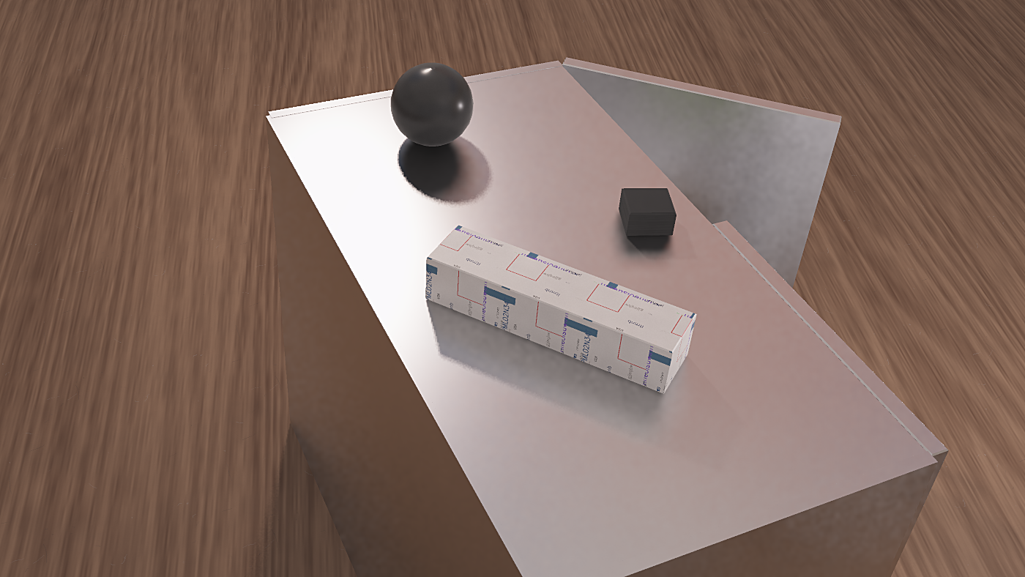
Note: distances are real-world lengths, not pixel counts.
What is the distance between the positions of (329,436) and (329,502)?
10.8 centimetres

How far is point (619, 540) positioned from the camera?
66.6 centimetres

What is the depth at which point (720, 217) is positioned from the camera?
1.128 meters

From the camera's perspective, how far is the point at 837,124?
1.031 metres

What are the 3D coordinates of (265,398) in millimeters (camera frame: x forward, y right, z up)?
(1239, -262, -117)

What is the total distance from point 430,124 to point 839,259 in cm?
75.5

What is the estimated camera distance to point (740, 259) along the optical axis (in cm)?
87.1

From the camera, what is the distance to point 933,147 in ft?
5.619

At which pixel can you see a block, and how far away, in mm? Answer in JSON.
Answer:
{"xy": [647, 211], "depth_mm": 872}

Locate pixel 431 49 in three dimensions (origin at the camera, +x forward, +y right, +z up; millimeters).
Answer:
(1833, -127, 374)

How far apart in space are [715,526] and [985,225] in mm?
1057

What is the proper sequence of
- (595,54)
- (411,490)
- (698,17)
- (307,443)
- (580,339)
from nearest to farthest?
(580,339) < (411,490) < (307,443) < (595,54) < (698,17)

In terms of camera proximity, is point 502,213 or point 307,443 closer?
point 502,213

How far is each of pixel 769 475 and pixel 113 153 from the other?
1133 millimetres

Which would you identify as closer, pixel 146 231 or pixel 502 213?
pixel 502 213

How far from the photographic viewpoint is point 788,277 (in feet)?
3.759

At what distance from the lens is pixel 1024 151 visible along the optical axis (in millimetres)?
1721

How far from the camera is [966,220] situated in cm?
157.7
